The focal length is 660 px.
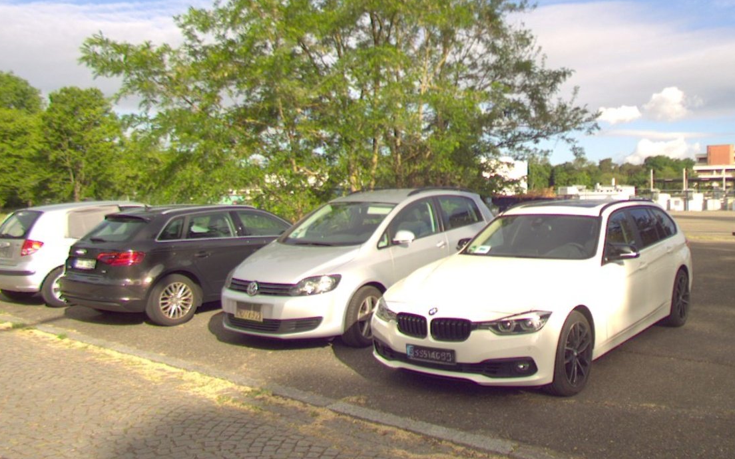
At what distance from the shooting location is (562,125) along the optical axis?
60.5ft

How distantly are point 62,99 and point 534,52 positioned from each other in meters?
50.8

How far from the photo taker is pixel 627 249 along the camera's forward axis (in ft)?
18.7

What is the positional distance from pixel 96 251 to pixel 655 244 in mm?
6393

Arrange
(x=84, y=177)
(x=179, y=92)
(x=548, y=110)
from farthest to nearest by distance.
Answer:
(x=84, y=177)
(x=548, y=110)
(x=179, y=92)

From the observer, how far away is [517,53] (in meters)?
21.4

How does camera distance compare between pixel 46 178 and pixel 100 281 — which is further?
pixel 46 178

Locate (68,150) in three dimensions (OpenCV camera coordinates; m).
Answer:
(-24.97, -6.72, 60.14)

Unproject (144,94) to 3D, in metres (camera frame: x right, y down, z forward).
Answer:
(-4.94, -3.00, 15.66)

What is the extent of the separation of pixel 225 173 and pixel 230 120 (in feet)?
7.18

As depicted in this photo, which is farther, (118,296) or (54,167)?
(54,167)

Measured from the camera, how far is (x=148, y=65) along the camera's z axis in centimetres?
1518

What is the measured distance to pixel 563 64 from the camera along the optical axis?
18.8m

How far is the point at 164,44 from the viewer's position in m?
14.2

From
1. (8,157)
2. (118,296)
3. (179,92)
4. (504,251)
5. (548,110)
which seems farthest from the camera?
(8,157)

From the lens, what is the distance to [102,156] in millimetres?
67595

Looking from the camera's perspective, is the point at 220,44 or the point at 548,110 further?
the point at 548,110

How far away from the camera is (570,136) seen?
58.6 ft

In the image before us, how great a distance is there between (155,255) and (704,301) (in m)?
6.88

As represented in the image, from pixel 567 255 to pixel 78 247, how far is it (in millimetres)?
6023

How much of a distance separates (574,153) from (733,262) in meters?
6.73

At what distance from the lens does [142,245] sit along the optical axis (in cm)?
827

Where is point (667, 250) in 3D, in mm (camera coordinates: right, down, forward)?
(3153, 223, 6651)
